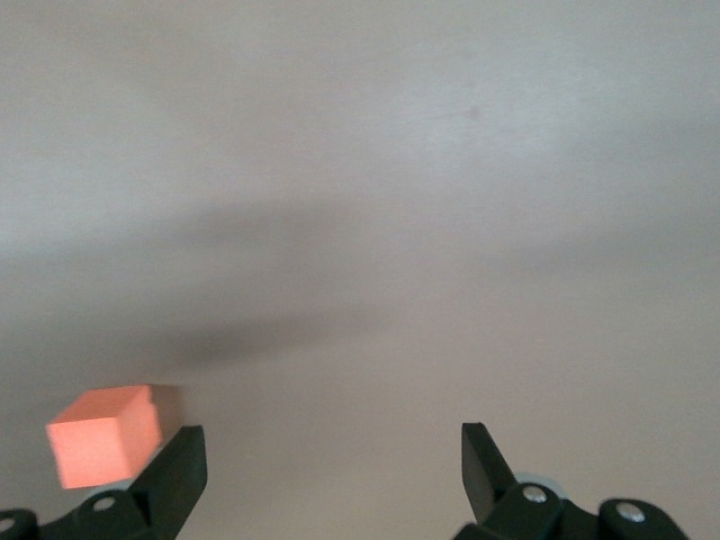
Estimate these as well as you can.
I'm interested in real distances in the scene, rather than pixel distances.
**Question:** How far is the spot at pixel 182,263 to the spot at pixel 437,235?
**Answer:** Approx. 23.5 centimeters

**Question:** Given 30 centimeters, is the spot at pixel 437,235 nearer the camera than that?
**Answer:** No

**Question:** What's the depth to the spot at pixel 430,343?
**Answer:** Approx. 42.3 centimeters

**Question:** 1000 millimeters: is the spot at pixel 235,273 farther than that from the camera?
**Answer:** No

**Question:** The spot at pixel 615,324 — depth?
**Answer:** Approx. 42.2 centimeters

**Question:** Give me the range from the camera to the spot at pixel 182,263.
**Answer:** Approx. 39.9 centimeters

